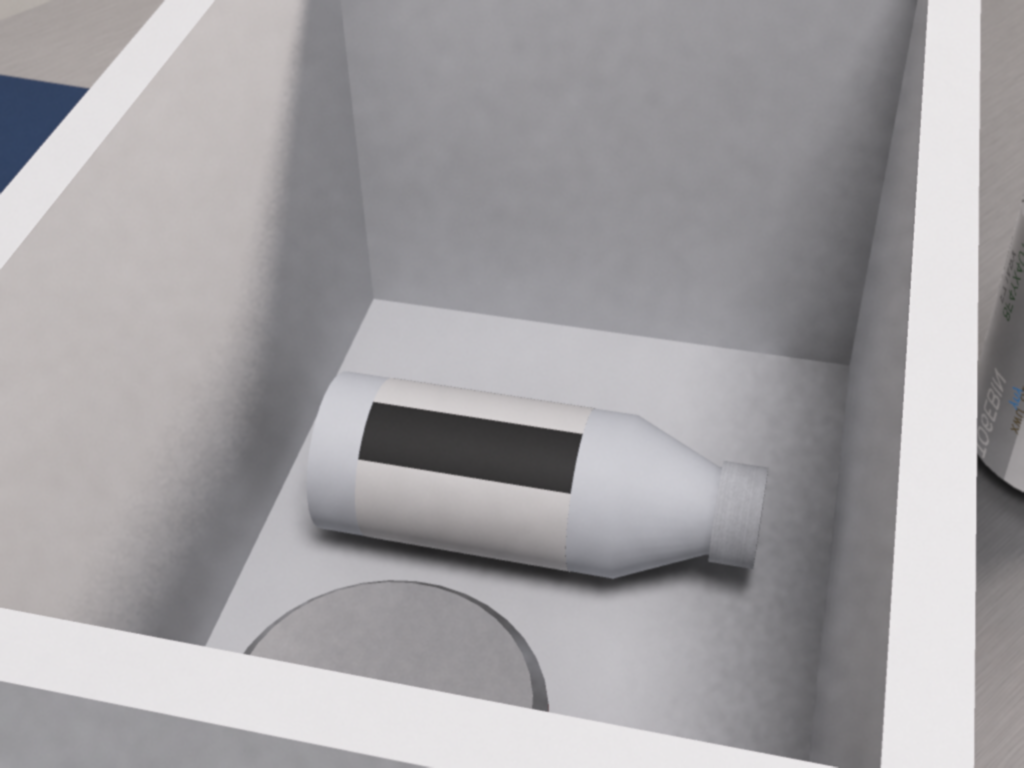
Question: Using depth, how far is the bottle seen at (x=523, y=480) from the point at (x=247, y=522)? (in centimeters) Answer in a sentence.
Answer: The vector from the bottle seen at (x=523, y=480) to the point at (x=247, y=522) has a length of 9.1 centimetres.

Question: What depth would a depth sensor at the camera report for the bottle seen at (x=523, y=480)? (in centimeters) Answer in a sentence.
Answer: The distance between the lens and the bottle seen at (x=523, y=480) is 41.2 centimetres.

Question: Depth reading at the point at (x=413, y=750)? (in centimeters) Answer in a sentence.
Answer: The distance from the camera to the point at (x=413, y=750) is 20.4 centimetres.

Question: What's the camera depth reading for the point at (x=797, y=156)? (in centimeters) Answer in a sentence.
Answer: The point at (x=797, y=156) lies at roughly 45.6 centimetres from the camera.

Question: Let me check the distance from the point at (x=755, y=138) to the point at (x=797, y=156). (in centimeters) Answer in a sentence.
Answer: The straight-line distance between the point at (x=755, y=138) and the point at (x=797, y=156) is 1.5 centimetres.

Question: Are the camera and the point at (x=576, y=341) more than 30 centimetres apart?
Answer: Yes

Question: Estimate the distance from the camera to the point at (x=340, y=18). (in centimeters) Answer in a sentence.
Answer: The distance between the lens and the point at (x=340, y=18) is 46.0 centimetres.

